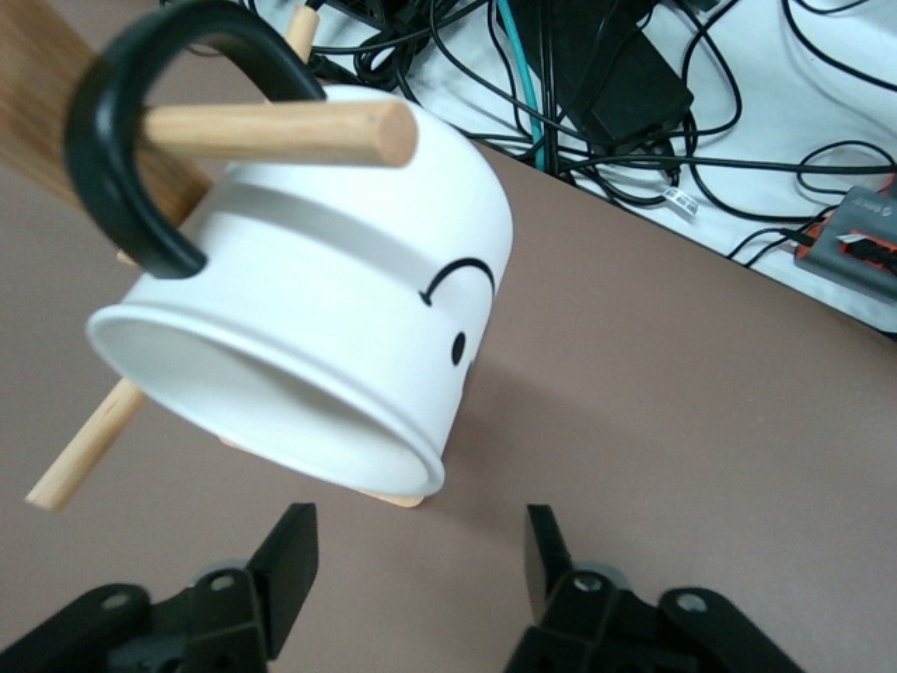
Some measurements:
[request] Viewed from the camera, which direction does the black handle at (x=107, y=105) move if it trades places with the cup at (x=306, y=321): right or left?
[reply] right
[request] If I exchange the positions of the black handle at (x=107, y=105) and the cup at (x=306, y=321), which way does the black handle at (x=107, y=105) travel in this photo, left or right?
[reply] right
